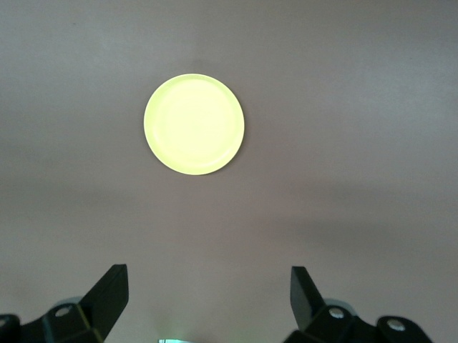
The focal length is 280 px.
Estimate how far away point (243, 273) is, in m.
0.585
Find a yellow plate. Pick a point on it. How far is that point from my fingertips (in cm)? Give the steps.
Where the fingertips would meet: pixel (212, 273), depth ≈ 16.4 cm
Yellow plate: pixel (194, 123), depth ≈ 52.4 cm
Ahead = object depth − fingertip depth = 52.4 − 16.4 = 36.0 cm
Right of the fingertips ≈ -5.8 cm
Down from the fingertips ≈ -15.2 cm
Total distance = √(ahead² + right² + down²) = √(36.0² + (-5.8)² + (-15.2)²) = 39.5 cm
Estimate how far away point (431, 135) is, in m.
0.518
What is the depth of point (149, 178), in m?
0.552
